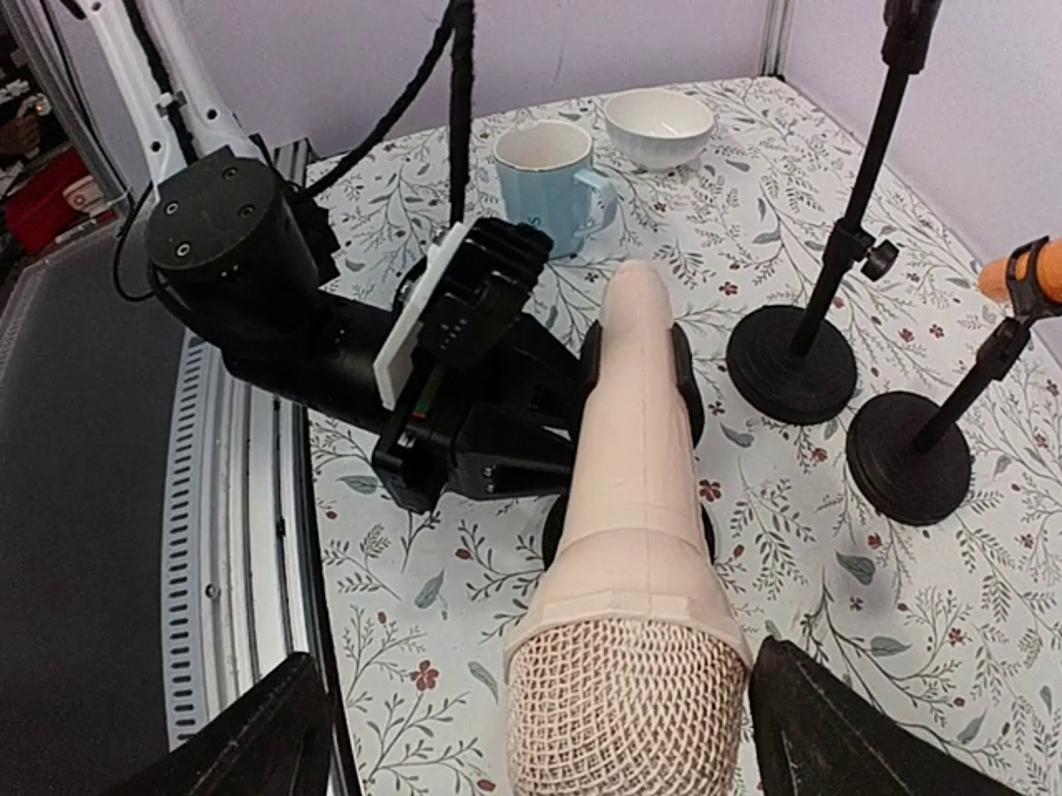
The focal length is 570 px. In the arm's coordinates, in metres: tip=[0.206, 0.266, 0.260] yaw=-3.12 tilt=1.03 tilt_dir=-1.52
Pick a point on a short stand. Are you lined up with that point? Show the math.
Short stand: pixel (908, 451)
Where the gripper would land if lowered vertically: (540, 683)
Offset right in the image ≈ 0.260 m
Offset up in the image ≈ 0.147 m
Image right, in the arm's axes = (cos(yaw), sin(yaw)) = (cos(-3.12), sin(-3.12)) = (-1.000, -0.022)
Image up, in the arm's axes = (-sin(yaw), cos(yaw)) = (0.022, -1.000)
Move = offset right × image right + offset up × image up = 0.260 × (-1.000, -0.022) + 0.147 × (0.022, -1.000) = (-0.257, -0.153) m
New position = tip + move = (0.206, 0.266) + (-0.257, -0.153) = (-0.051, 0.113) m
Length of the move = √((-0.257)² + (-0.153)²) = 0.299 m
Lined up (within 0.02 m)? 0.299 ≥ 0.02, so no
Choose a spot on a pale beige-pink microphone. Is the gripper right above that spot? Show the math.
Pale beige-pink microphone: pixel (628, 659)
Where the gripper would land if lowered vertically: (540, 683)
Offset right in the image ≈ 0.015 m
Offset up in the image ≈ 0.003 m
Image right, in the arm's axes = (cos(yaw), sin(yaw)) = (cos(-3.12), sin(-3.12)) = (-1.000, -0.022)
Image up, in the arm's axes = (-sin(yaw), cos(yaw)) = (0.022, -1.000)
Move = offset right × image right + offset up × image up = 0.015 × (-1.000, -0.022) + 0.003 × (0.022, -1.000) = (-0.015, -0.003) m
New position = tip + move = (0.206, 0.266) + (-0.015, -0.003) = (0.191, 0.263) m
Length of the move = √((-0.015)² + (-0.003)²) = 0.015 m
Lined up (within 0.02 m)? 0.015 < 0.02, so yes
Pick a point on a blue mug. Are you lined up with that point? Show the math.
Blue mug: pixel (551, 183)
Where the gripper would land if lowered vertically: (540, 683)
Offset right in the image ≈ 0.008 m
Offset up in the image ≈ 0.366 m
Image right, in the arm's axes = (cos(yaw), sin(yaw)) = (cos(-3.12), sin(-3.12)) = (-1.000, -0.022)
Image up, in the arm's axes = (-sin(yaw), cos(yaw)) = (0.022, -1.000)
Move = offset right × image right + offset up × image up = 0.008 × (-1.000, -0.022) + 0.366 × (0.022, -1.000) = (0.000, -0.366) m
New position = tip + move = (0.206, 0.266) + (0.000, -0.366) = (0.206, -0.100) m
Length of the move = √(0.000² + (-0.366)²) = 0.366 m
Lined up (within 0.02 m)? 0.366 ≥ 0.02, so no
